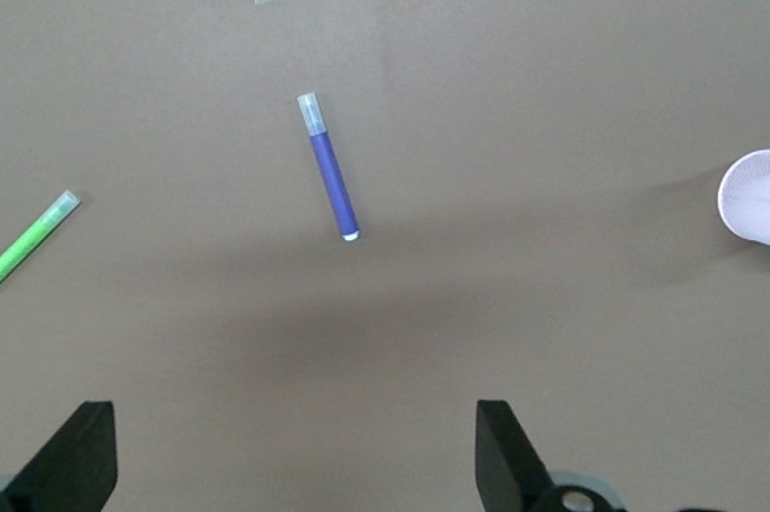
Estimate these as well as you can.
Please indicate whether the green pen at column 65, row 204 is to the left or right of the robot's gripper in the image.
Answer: Left.
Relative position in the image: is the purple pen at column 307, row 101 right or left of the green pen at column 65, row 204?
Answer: Right.
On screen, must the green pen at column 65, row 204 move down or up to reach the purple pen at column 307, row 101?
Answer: Up.
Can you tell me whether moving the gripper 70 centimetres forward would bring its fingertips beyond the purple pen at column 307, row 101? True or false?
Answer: True.
